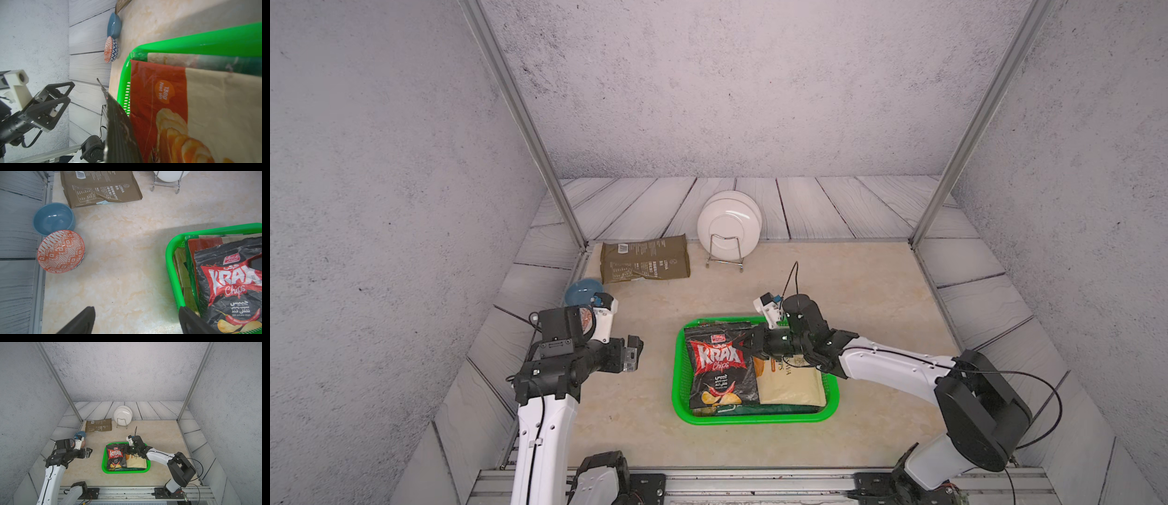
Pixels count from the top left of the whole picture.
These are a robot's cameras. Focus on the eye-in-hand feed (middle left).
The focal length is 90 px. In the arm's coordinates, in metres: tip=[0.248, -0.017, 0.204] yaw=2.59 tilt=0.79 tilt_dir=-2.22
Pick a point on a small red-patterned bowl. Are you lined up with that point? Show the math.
Small red-patterned bowl: pixel (61, 251)
Spot straight below the gripper: (128, 295)
Offset right in the image ≈ -0.204 m
Offset up in the image ≈ 0.119 m
Image right, in the arm's axes = (cos(yaw), sin(yaw)) = (cos(2.59), sin(2.59)) = (-0.852, 0.524)
Image up, in the arm's axes = (-sin(yaw), cos(yaw)) = (-0.524, -0.852)
Move = offset right * image right + offset up * image up = -0.204 * (-0.852, 0.524) + 0.119 * (-0.524, -0.852) = (0.111, -0.208) m
Goal = tip + move = (0.248, -0.017) + (0.111, -0.208) = (0.359, -0.225) m
Distance to move = sqrt(0.111^2 + (-0.208)^2) = 0.236 m
Lined up (within 0.02 m)? 0.236 >= 0.02, so no
